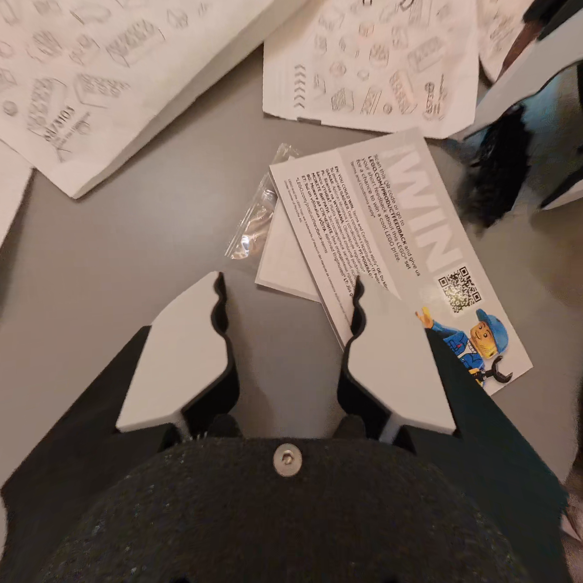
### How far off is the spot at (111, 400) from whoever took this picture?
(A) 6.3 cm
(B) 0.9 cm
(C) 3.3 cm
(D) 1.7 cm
A

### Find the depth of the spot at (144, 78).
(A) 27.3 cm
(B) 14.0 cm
B

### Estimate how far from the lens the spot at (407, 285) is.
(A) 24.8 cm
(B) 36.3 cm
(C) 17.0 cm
C

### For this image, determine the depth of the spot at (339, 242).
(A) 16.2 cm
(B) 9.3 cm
A

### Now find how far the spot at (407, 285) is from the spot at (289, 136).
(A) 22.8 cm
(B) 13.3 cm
B

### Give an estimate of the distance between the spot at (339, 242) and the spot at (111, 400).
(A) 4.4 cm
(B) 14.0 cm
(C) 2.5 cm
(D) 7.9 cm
B

